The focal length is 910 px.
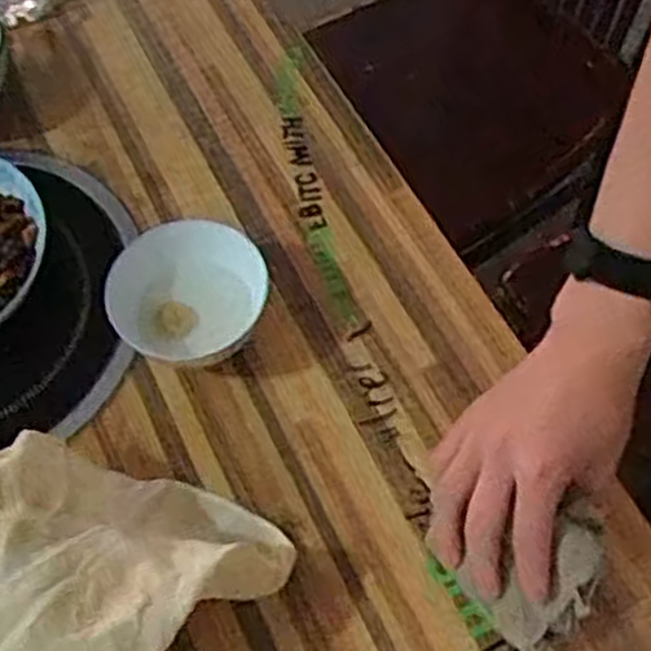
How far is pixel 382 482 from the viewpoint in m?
0.619

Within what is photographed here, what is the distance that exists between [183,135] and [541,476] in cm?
44.7

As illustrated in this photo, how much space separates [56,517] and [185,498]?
0.105 metres

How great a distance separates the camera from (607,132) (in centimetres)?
123.6

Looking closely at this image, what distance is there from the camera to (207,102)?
807mm

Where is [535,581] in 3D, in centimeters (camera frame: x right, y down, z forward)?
(11.8, 14.5, 51.7)

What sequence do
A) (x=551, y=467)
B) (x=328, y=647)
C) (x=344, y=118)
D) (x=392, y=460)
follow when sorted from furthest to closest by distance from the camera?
(x=344, y=118) → (x=392, y=460) → (x=328, y=647) → (x=551, y=467)

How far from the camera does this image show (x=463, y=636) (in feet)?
1.855

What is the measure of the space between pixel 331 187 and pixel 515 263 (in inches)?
17.72

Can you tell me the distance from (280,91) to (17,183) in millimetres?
247

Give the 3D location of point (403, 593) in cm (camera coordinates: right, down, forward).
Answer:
(5.0, 17.2, 58.2)

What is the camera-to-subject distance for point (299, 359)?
2.188 ft

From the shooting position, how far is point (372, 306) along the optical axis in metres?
0.690

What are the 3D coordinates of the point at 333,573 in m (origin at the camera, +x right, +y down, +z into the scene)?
(0.005, 0.162, 0.590)

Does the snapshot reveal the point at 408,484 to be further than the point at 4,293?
No

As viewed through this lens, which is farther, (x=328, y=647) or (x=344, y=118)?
(x=344, y=118)

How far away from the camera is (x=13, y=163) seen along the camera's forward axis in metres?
0.758

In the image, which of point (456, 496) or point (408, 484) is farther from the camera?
point (408, 484)

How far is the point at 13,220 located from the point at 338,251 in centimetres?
26.0

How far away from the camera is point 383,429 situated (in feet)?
2.093

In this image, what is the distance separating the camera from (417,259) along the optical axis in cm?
71.1

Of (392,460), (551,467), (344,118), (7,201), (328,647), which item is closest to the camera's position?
(551,467)

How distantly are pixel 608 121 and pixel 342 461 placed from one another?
0.815m
